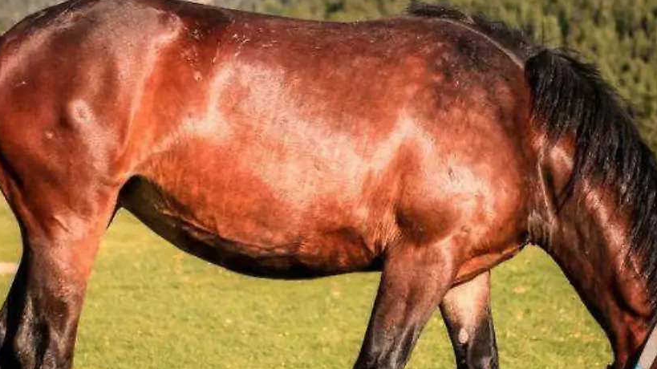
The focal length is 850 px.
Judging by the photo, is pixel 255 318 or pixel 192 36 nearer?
pixel 192 36

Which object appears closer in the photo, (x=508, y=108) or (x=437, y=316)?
(x=508, y=108)

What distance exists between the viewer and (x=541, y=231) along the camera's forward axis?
5.18 meters

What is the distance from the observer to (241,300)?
1694 cm

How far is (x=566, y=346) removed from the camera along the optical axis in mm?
11903

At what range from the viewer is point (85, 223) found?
4875mm

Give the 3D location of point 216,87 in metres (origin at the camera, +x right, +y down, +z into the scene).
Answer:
(-0.63, -0.55, 4.81)

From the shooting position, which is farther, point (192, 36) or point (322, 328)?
point (322, 328)

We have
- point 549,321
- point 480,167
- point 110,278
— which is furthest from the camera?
point 110,278

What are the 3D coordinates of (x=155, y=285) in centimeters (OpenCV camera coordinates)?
(-380, 221, 1906)

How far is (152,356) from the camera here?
12543mm

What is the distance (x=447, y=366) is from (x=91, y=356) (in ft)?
17.6

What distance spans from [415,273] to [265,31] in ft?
5.52

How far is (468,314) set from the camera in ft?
18.7

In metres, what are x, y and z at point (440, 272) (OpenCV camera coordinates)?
(0.62, 0.48, 4.65)

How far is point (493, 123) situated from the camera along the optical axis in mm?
4753

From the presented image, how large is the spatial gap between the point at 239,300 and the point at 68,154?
40.6ft

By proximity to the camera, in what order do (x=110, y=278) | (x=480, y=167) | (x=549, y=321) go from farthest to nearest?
1. (x=110, y=278)
2. (x=549, y=321)
3. (x=480, y=167)

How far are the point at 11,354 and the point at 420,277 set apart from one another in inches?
101

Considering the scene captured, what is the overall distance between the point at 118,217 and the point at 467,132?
164 feet

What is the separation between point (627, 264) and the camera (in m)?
4.99

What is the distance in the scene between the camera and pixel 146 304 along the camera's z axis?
16.9 m

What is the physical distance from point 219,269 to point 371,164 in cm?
1773
